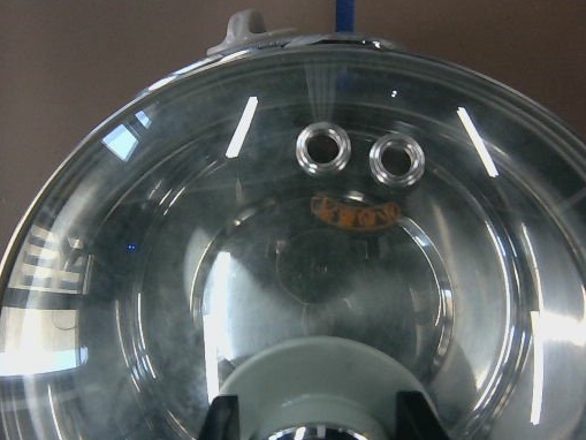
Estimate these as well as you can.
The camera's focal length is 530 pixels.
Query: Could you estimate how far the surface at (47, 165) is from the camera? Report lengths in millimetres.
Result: ~317 mm
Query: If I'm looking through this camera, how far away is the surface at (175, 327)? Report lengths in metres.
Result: ~0.267 m
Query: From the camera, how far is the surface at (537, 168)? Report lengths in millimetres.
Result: ~187 mm
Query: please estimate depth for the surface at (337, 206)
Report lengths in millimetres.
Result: ~257 mm
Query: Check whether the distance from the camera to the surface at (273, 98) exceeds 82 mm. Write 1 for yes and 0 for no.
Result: 1
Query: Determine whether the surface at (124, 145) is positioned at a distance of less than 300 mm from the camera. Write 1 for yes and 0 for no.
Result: 1
